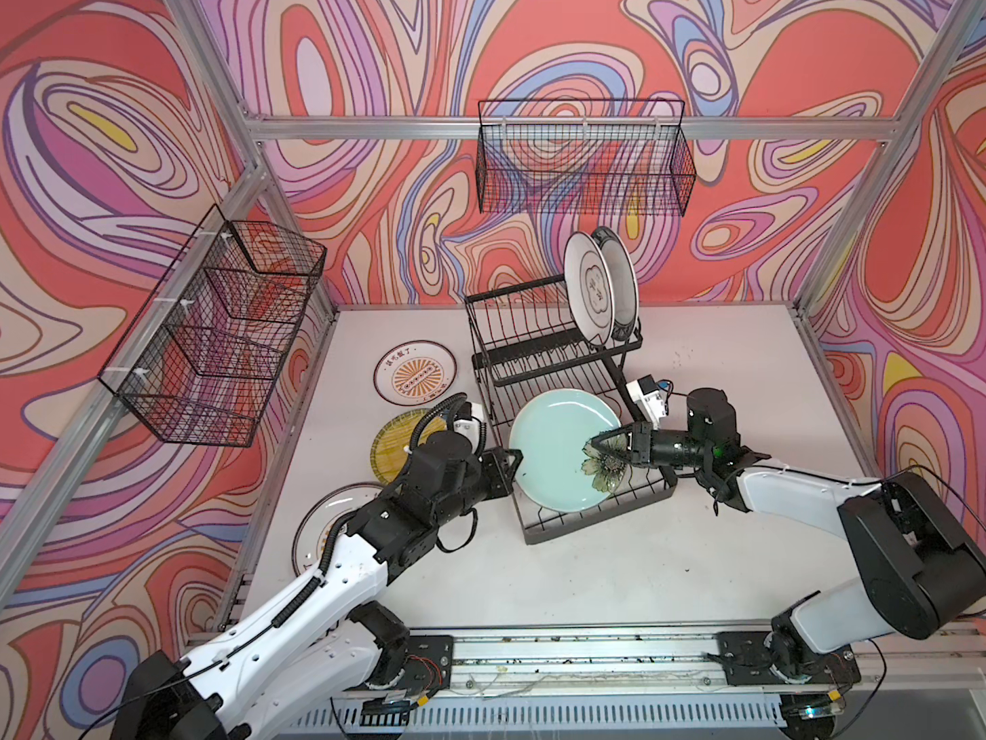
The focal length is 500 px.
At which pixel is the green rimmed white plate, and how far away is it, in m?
(607, 237), 0.860 m
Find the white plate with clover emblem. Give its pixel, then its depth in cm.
(590, 283), 87.5 cm
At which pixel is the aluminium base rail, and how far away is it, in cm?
(626, 683), 74.4 cm
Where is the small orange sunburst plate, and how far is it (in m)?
(411, 373), 1.096 m
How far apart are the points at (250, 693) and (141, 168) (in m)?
0.68
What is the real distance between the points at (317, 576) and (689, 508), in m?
0.65
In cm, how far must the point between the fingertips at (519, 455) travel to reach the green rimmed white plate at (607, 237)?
39.7
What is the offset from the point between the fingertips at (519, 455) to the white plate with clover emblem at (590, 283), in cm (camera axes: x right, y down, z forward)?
12.0, -28.5, 8.7
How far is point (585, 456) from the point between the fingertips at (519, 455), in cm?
10.9
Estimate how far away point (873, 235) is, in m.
1.02
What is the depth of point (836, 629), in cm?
58.8
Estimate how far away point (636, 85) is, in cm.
88.5
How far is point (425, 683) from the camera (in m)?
0.73
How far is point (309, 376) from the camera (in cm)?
115.6
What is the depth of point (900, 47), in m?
0.83
